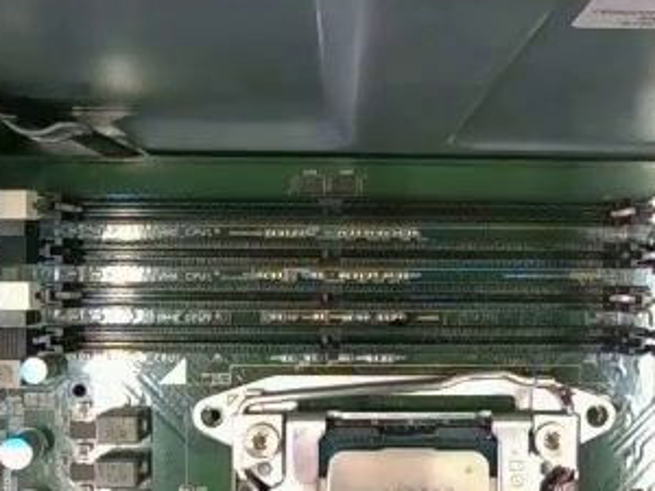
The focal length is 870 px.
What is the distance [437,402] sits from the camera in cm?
20.7

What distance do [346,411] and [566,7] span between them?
0.417 feet

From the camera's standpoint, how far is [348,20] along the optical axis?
113 mm

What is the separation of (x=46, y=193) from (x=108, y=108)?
0.039 m

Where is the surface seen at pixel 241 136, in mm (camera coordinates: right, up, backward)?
(-19, 25, -201)

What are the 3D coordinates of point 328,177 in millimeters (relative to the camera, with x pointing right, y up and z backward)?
(1, 16, -211)

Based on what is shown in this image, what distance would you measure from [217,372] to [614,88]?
0.377ft

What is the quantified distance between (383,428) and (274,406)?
0.088ft

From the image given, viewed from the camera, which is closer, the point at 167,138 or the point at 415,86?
the point at 415,86

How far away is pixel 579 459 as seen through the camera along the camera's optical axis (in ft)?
0.682

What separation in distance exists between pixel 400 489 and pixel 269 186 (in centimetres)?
7.9

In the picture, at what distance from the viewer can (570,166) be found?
209 millimetres

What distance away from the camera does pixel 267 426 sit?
0.202 m

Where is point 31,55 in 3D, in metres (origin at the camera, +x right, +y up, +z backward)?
(-0.048, 0.031, -0.146)

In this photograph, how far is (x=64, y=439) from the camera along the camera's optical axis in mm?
210

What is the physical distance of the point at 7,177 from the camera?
21.3cm

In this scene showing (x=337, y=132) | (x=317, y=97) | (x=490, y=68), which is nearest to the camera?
(x=490, y=68)

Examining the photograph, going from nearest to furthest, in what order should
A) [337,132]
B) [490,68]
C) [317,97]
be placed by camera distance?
[490,68]
[317,97]
[337,132]

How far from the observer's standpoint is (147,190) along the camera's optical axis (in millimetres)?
211

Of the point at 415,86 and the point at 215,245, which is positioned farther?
the point at 215,245

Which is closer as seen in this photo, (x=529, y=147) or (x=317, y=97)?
(x=317, y=97)

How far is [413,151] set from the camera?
20.8 centimetres
